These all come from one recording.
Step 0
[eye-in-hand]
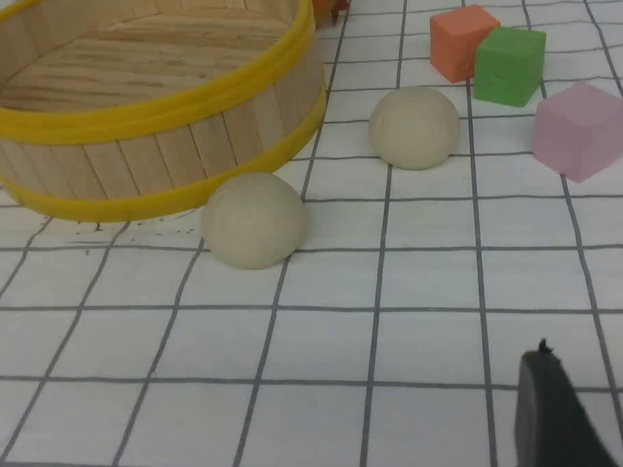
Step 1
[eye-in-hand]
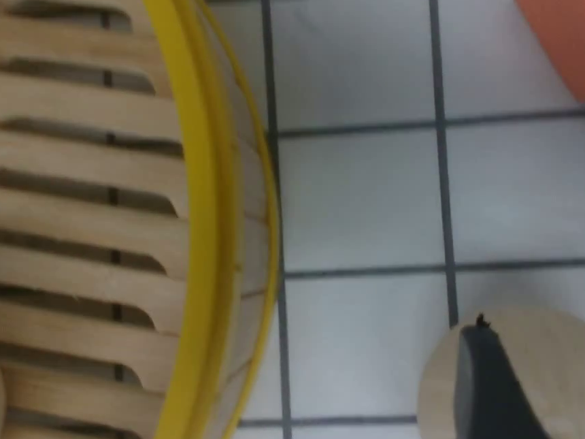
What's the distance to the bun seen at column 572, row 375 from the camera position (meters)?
0.155
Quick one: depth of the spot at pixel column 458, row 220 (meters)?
0.170
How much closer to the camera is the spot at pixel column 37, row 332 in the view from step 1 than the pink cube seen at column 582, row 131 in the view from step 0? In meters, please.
0.145
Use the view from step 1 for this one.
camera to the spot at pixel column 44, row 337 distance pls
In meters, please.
0.163
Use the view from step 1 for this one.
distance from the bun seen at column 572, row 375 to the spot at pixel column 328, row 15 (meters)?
0.119
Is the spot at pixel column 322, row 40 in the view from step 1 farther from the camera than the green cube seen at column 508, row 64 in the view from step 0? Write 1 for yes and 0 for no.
0
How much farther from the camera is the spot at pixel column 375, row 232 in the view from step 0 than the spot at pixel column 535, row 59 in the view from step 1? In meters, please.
0.155
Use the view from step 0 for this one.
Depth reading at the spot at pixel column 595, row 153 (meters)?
0.315
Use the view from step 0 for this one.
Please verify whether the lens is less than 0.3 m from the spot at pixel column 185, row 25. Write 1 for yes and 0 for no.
0
